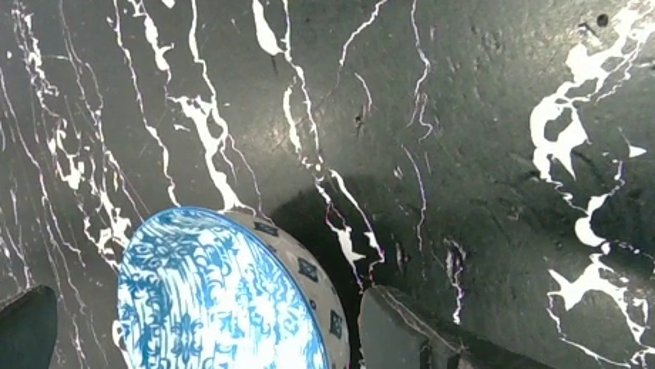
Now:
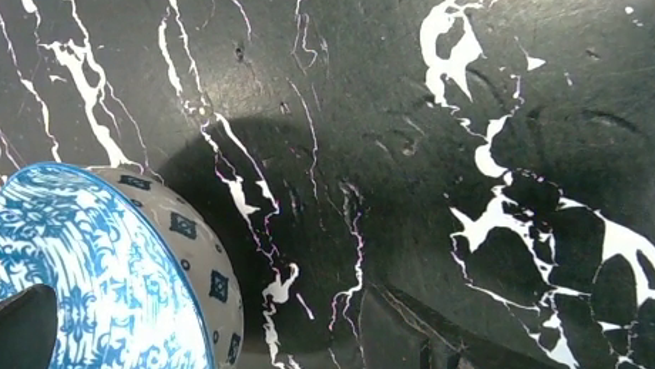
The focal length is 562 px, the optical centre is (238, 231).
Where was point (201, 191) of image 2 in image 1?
[310, 237]
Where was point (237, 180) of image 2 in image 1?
[345, 229]
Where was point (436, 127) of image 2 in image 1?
[540, 198]
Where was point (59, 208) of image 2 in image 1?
[182, 244]
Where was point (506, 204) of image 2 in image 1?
[602, 270]
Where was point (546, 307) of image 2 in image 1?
[636, 364]
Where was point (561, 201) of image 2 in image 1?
out of view
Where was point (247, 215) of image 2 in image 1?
[352, 261]
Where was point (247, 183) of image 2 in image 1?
[355, 233]
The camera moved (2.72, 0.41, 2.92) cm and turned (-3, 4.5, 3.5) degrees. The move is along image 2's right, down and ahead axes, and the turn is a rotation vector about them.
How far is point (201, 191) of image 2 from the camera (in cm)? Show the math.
Match in image 1: (310, 237)
Lens distortion: small
Without the rotation = (310, 237) rotated by (3, -4.5, -3.5) degrees = (265, 205)
Shift in x = 265 - 201 = 64 px
Pixels from centre = 265 - 238 = 27 px
Depth = (focal length * move right - pixels from centre * move ahead) / shift = (562 * 2.72 - 27 * 2.92) / 64 = (1528.64 - 78.84) / 64 = 1449.8 / 64 = 22.7 cm
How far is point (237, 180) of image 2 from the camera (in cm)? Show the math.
Match in image 1: (345, 229)
Lens distortion: small
Without the rotation = (345, 229) rotated by (3, -4.5, -3.5) degrees = (299, 195)
Shift in x = 299 - 237 = 62 px
Pixels from centre = 299 - 238 = 61 px
Depth = (focal length * move right - pixels from centre * move ahead) / shift = (562 * 2.72 - 61 * 2.92) / 62 = (1528.64 - 178.12) / 62 = 1350.52 / 62 = 21.8 cm
